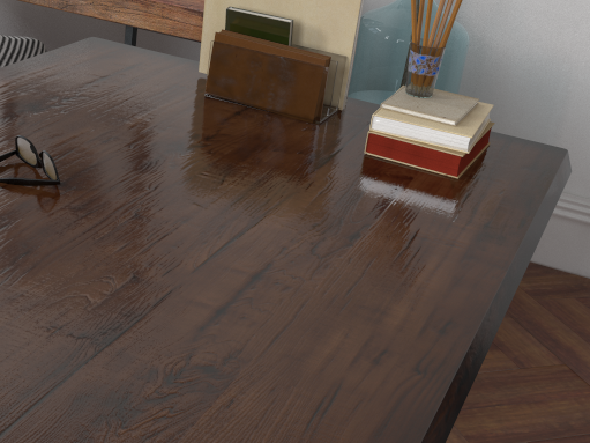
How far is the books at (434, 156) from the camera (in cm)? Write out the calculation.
Opposite edges: (365, 151), (487, 147)
Actual size ≈ 20.9 cm
Apparent size = √((487 − 365)² + (151 − 147)²) = 122 px
Focal length ≈ 1020 px
Distance = focal length × actual size ÷ apparent size = 1020 × 20.9 ÷ 122 = 174.7 cm
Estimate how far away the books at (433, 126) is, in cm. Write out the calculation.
Opposite edges: (381, 104), (482, 131)
Actual size ≈ 17.8 cm
Apparent size = √((482 − 381)² + (131 − 104)²) = 105 px
Distance = focal length × actual size ÷ apparent size = 1020 × 17.8 ÷ 105 = 172.9 cm
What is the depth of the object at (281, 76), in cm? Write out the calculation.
Opposite edges: (207, 75), (336, 105)
Actual size ≈ 24.6 cm
Apparent size = √((336 − 207)² + (105 − 75)²) = 132 px
Distance = focal length × actual size ÷ apparent size = 1020 × 24.6 ÷ 132 = 190.1 cm
